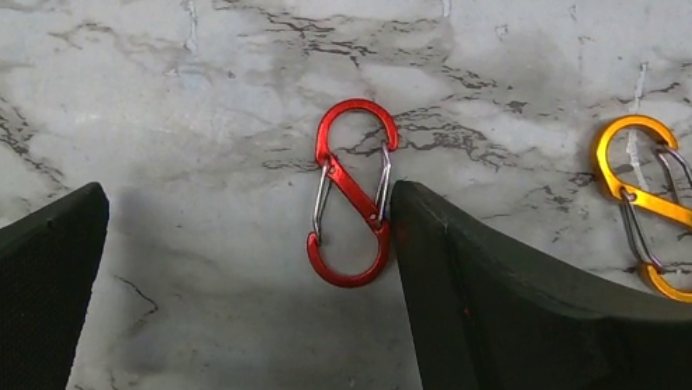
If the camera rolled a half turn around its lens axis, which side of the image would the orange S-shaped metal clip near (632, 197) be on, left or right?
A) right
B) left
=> B
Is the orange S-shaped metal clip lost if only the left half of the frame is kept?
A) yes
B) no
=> A
